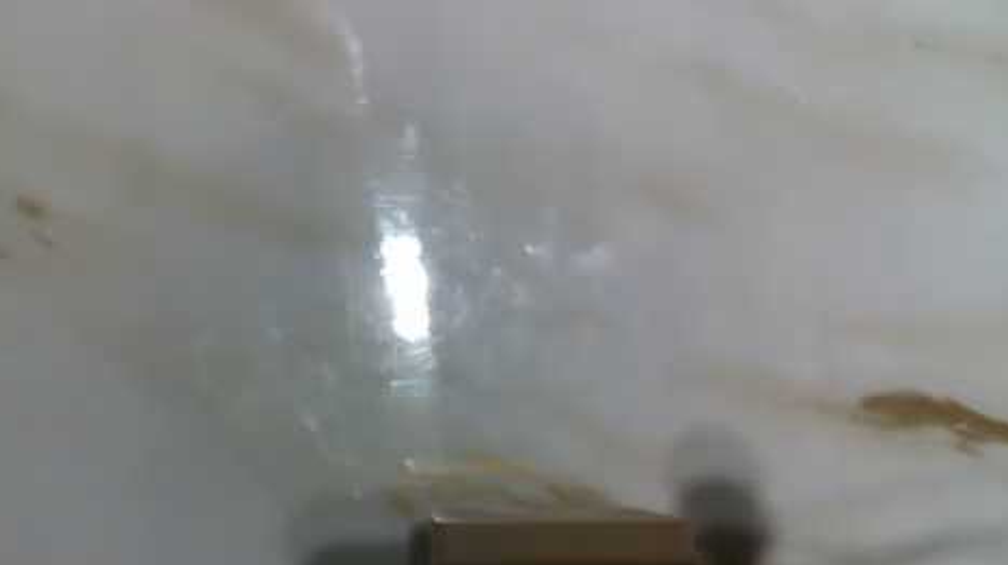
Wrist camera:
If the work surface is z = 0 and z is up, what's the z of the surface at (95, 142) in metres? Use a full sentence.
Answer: Measured up from the work surface, the surface at (95, 142) is at 0.000 m.
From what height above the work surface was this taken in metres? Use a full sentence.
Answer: The camera is 0.299 m above the work surface.
